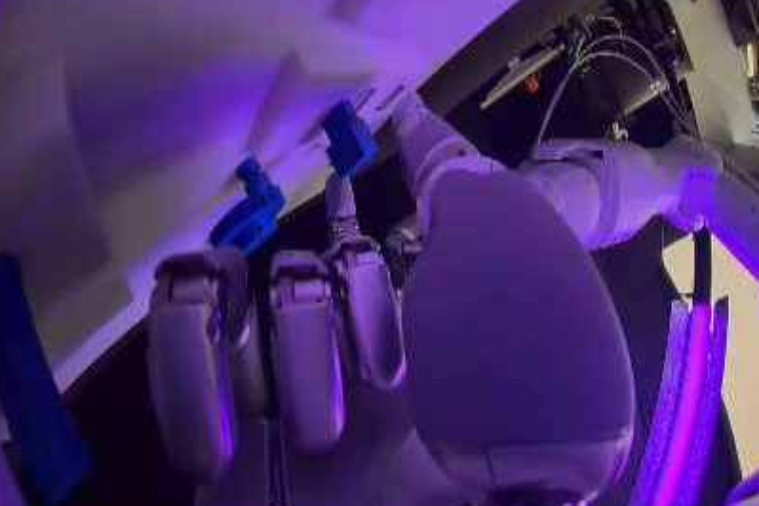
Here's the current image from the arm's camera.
1. To pick up the blue block seen at <350, 145>, how wide is it across? I need it in centimetres.
2.2
2. Need to know how long the blue block seen at <350, 145> is before moving on. I need it in centimetres.
3.0
